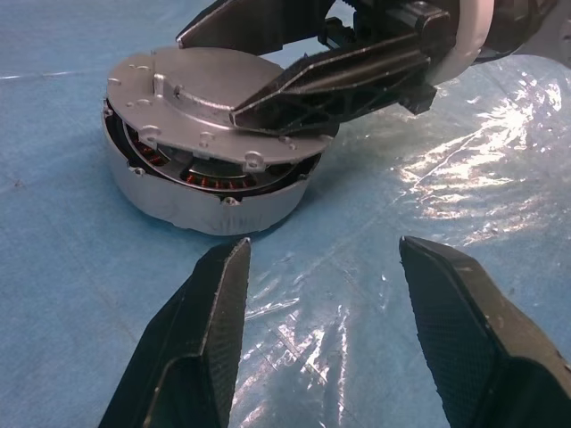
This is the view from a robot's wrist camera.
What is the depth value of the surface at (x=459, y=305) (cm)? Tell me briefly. Approximately 6.9 cm.
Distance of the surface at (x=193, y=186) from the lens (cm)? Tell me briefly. Estimated at 12.1 cm.
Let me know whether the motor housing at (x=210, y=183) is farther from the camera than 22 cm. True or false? False.
